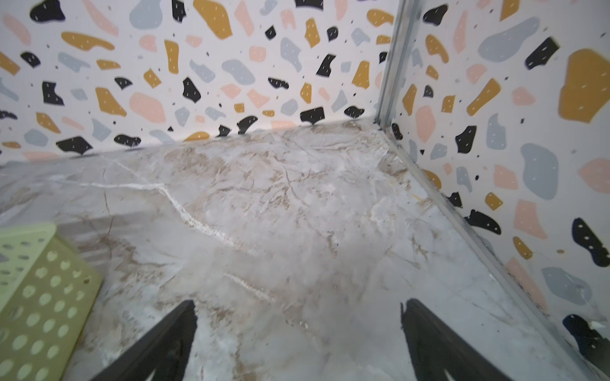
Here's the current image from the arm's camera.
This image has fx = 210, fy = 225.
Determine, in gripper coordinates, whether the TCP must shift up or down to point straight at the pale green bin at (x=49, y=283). Down
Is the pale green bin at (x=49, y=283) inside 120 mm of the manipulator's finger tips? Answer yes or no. No
